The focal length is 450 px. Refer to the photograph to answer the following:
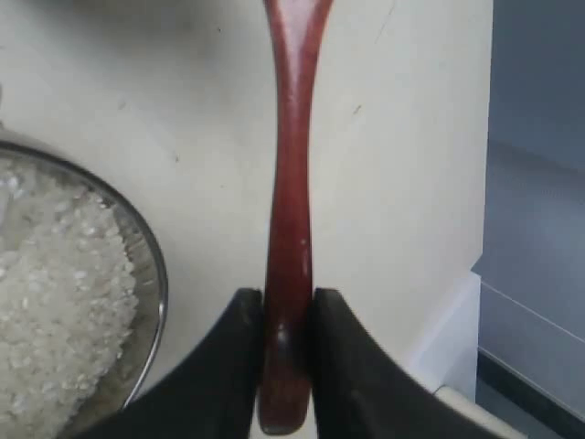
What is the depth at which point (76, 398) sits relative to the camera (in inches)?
6.48

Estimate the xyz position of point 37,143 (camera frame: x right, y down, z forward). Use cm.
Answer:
(-9.6, -2.2, 17.2)

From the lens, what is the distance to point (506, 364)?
201.0cm

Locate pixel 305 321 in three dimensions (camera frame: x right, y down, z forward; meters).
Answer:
(0.003, 0.028, 0.105)

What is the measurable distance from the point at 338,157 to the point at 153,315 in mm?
188

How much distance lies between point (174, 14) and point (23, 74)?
2.50 inches

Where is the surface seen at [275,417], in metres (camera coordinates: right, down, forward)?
(-0.004, 0.050, 0.105)

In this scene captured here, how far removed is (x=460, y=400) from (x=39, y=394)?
0.774m

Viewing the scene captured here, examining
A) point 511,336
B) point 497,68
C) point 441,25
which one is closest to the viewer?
point 441,25

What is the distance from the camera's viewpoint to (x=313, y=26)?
0.101 meters

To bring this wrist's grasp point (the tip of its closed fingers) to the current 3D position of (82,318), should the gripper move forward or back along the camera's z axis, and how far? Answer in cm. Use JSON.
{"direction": "forward", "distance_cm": 3.5}

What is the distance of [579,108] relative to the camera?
0.725 m

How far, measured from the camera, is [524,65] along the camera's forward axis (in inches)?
28.87

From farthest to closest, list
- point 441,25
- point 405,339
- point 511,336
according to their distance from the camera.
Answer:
point 511,336 > point 405,339 > point 441,25

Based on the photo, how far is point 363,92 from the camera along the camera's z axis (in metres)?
0.305

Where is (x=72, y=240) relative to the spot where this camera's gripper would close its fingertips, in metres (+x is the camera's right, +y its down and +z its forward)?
(-0.067, -0.020, 0.020)

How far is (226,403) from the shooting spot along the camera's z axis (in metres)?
0.068

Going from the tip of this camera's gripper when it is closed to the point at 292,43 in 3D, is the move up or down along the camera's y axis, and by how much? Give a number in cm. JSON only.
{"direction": "up", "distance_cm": 6.7}

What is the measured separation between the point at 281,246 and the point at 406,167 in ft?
1.024

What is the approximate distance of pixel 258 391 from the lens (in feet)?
0.343

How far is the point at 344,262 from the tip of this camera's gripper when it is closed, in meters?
0.269

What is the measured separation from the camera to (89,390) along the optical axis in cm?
16.7

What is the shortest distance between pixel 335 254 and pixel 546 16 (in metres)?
0.523

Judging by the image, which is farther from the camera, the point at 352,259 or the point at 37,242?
the point at 352,259

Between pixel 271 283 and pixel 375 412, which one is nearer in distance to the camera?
pixel 375 412

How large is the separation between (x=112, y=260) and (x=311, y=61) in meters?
0.098

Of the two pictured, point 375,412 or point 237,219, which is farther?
point 237,219
